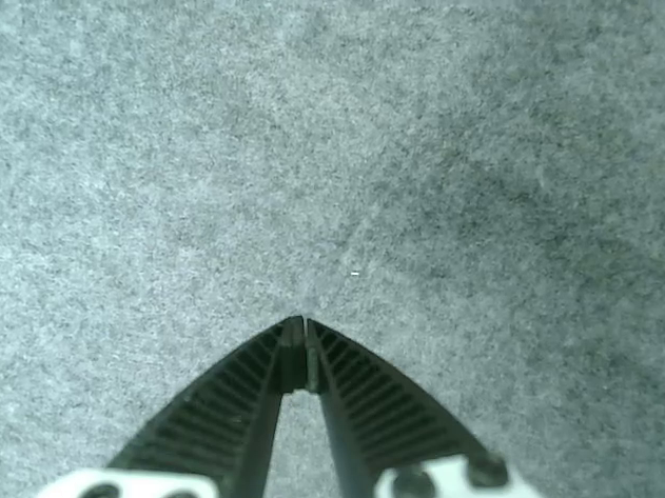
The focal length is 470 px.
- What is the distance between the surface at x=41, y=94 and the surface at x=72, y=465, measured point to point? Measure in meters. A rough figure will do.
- 0.15 m
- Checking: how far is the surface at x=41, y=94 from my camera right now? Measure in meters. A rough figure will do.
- 0.18 m
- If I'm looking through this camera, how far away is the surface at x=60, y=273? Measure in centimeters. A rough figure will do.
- 19 cm
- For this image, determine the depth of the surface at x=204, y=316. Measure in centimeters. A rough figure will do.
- 19 cm
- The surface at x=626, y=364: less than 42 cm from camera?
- Yep
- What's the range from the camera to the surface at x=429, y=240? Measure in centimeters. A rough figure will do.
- 19 cm
